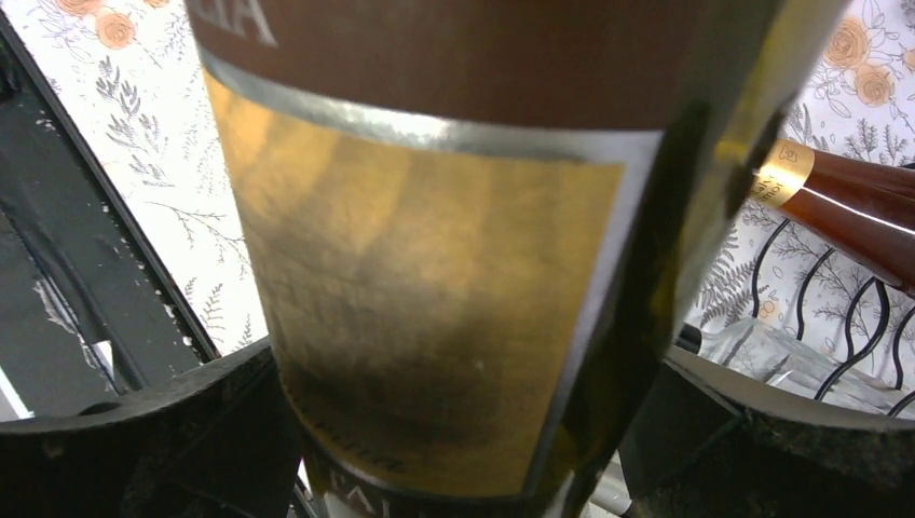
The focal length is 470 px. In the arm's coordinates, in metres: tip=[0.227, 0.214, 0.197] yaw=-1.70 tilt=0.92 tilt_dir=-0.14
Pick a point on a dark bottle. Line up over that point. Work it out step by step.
Dark bottle: pixel (846, 196)
Where the gripper would land: (459, 321)
Error right in the image: about 0.166 m
Error up in the image: about 0.049 m
Image right, in the arm's axes = (cos(yaw), sin(yaw)) = (cos(-1.70), sin(-1.70)) = (-0.129, -0.992)
Image up, in the arm's axes = (-sin(yaw), cos(yaw)) = (0.992, -0.129)
Move = error right * image right + error up * image up = 0.166 * (-0.129, -0.992) + 0.049 * (0.992, -0.129) = (0.027, -0.171) m
Target = tip + move = (0.227, 0.214) + (0.027, -0.171) = (0.254, 0.043) m
Length of the move = sqrt(0.027^2 + (-0.171)^2) = 0.173 m
Lined up to begin with (within 0.02 m)? 0.173 >= 0.02, so no
